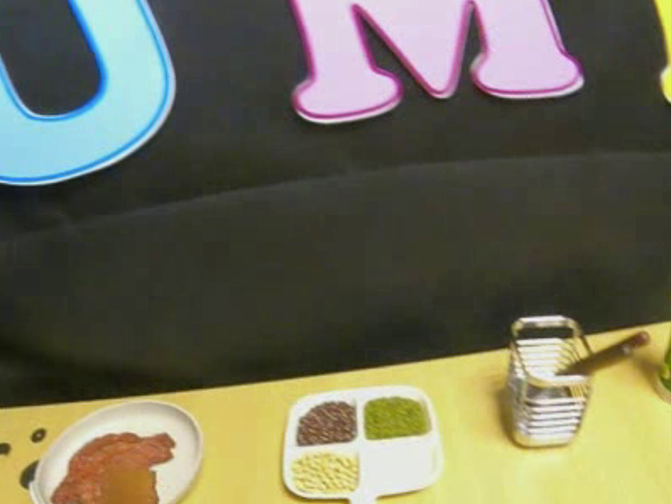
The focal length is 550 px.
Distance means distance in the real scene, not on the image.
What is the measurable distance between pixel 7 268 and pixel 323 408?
1.397ft

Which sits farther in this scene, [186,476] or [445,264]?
[445,264]

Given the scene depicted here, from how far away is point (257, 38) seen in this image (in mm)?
526

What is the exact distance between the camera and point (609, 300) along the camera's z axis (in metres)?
0.694

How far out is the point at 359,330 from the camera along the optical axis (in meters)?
0.674

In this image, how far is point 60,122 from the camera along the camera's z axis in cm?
53.2

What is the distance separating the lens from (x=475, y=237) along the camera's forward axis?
2.100ft

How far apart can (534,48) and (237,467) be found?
610 millimetres

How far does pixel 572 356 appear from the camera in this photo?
51.7cm

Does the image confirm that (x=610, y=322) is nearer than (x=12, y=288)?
No

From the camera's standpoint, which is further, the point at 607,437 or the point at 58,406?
the point at 58,406

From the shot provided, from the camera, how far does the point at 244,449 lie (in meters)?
0.535

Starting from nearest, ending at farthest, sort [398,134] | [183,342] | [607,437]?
[607,437], [398,134], [183,342]

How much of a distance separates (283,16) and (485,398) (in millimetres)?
486

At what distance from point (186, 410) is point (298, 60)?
46.3 cm

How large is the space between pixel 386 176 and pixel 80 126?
329mm

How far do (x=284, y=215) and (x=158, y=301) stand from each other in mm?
194

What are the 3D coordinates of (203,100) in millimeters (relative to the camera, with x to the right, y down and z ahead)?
(-123, -182, 545)

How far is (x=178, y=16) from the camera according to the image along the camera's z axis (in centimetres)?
50.6

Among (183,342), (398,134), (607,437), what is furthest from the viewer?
(183,342)

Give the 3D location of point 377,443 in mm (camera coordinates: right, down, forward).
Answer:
(49, 203, 503)

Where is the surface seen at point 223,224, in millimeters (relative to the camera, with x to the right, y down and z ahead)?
(-120, -36, 603)

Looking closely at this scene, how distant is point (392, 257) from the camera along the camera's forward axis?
64.0 cm
